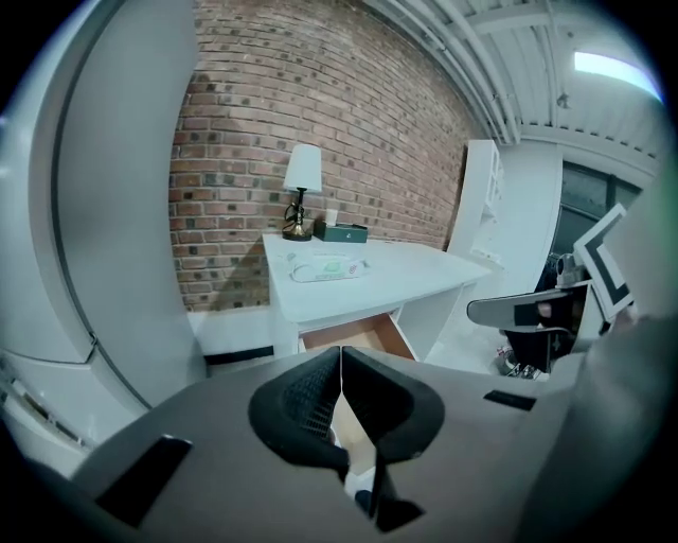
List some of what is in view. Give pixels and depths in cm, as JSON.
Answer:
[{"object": "drawer", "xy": [355, 340], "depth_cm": 50.1}]

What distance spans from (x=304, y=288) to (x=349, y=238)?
0.529 meters

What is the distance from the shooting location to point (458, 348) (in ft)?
4.106

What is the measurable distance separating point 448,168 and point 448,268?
1.278 metres

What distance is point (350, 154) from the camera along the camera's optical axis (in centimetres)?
76.3

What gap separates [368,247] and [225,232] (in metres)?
0.670

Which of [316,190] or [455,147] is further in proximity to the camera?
[455,147]

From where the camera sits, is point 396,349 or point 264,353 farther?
point 264,353

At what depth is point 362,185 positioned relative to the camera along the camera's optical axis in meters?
0.876

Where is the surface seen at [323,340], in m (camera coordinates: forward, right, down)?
(0.442, -0.053, 0.209)

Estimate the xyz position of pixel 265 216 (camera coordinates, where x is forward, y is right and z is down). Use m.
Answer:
(0.685, -0.357, -0.247)

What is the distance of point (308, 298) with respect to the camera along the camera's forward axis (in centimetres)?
27.0

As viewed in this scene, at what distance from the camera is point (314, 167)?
0.577m

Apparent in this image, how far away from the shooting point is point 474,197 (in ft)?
4.192

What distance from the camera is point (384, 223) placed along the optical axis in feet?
3.513

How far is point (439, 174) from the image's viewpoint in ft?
3.919

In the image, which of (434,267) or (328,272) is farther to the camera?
(434,267)

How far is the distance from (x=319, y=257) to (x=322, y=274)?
39 millimetres
